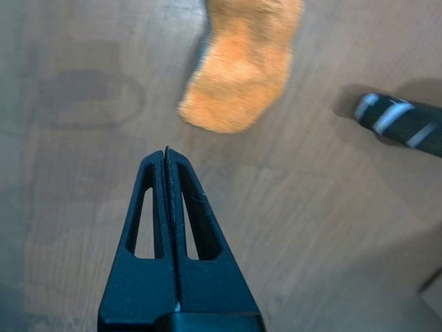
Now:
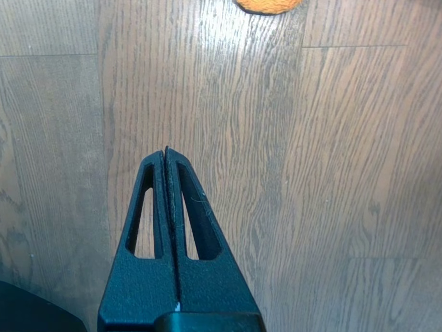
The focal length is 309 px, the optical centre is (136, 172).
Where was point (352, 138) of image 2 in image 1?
[270, 244]
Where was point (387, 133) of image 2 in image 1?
[301, 243]
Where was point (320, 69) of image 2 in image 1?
[252, 184]
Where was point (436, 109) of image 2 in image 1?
[346, 231]
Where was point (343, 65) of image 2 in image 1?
[274, 184]
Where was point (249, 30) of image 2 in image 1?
[189, 139]
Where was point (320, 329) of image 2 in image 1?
out of view
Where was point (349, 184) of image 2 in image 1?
[259, 278]
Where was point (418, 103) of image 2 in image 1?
[332, 224]
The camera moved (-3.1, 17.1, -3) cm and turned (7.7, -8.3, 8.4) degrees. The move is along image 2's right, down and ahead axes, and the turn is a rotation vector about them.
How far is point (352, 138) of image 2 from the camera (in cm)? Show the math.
Match in image 1: (270, 244)
Lens distortion: too large to triangulate
Depth ≈ 41.8 cm
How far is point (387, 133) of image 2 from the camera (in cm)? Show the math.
Match in image 1: (301, 243)
Lens distortion: too large to triangulate
Depth ≈ 41.3 cm
